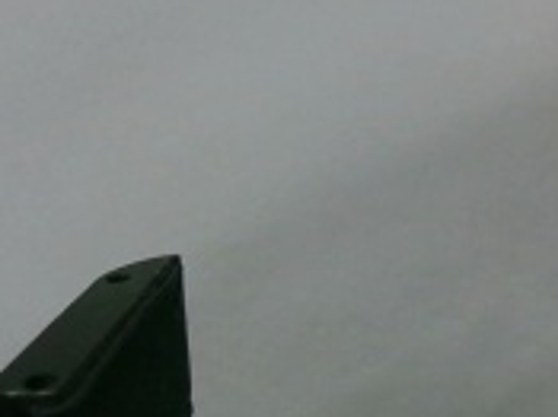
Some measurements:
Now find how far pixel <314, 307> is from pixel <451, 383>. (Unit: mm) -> It's about 33 mm.
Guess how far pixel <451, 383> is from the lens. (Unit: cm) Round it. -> It's about 13 cm away.
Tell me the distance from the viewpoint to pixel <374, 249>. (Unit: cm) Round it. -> It's roughly 15 cm from the lens.
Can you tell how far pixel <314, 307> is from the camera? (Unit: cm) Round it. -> Close to 14 cm.
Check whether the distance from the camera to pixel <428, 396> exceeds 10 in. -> Nope.
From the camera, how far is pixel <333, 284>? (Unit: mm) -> Its depth is about 145 mm.
